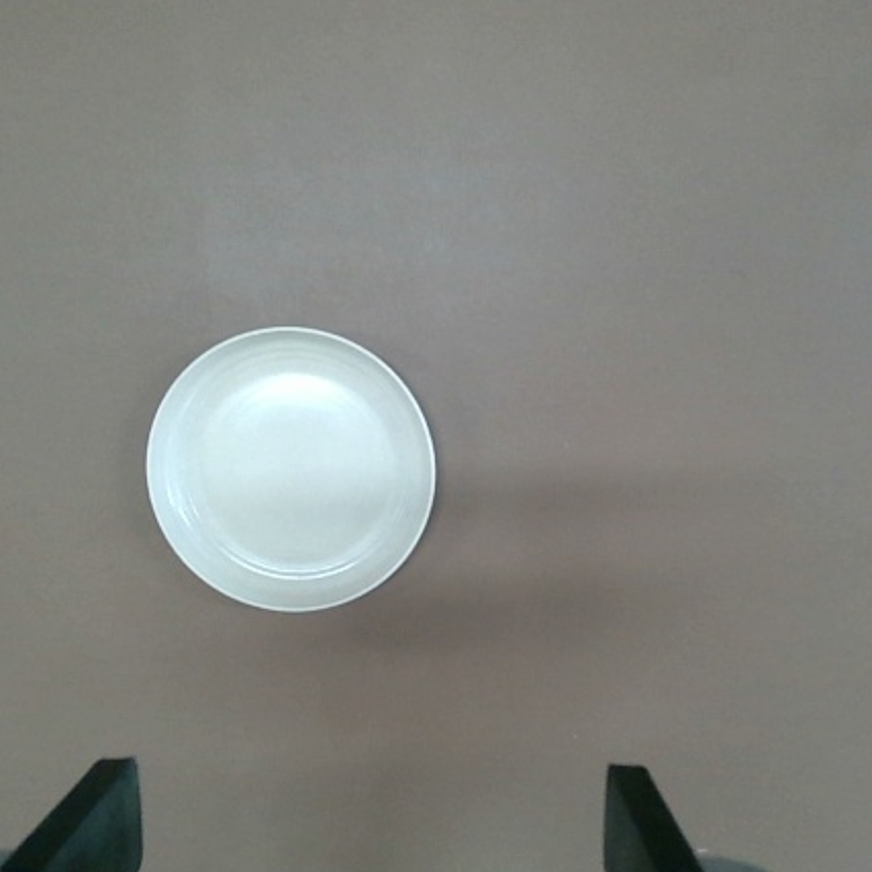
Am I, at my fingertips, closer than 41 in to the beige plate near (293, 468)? Yes
